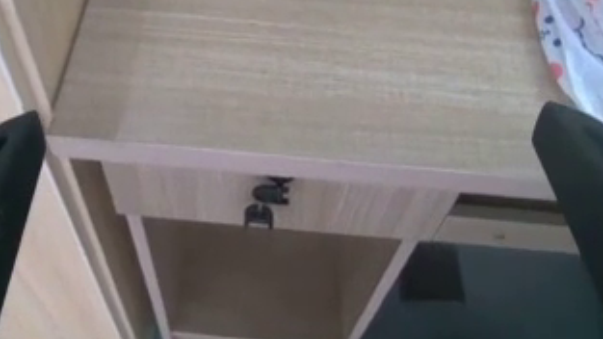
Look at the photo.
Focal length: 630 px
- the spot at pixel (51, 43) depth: 43.7 cm.
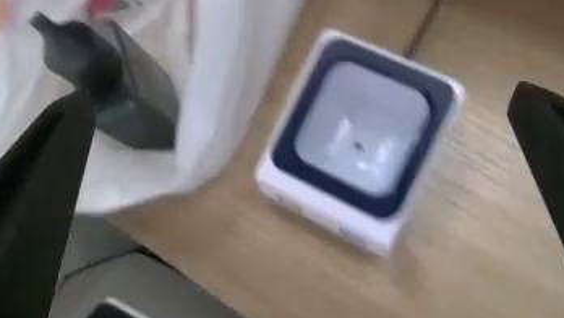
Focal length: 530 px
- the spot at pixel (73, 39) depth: 26.6 cm.
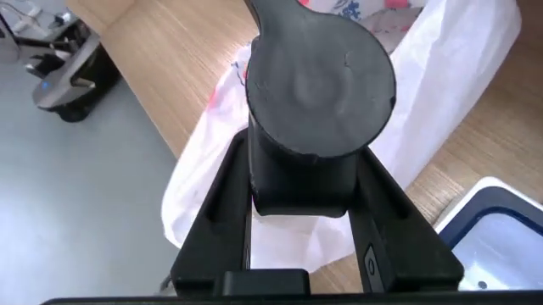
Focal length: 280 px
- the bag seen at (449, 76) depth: 19.2 cm.
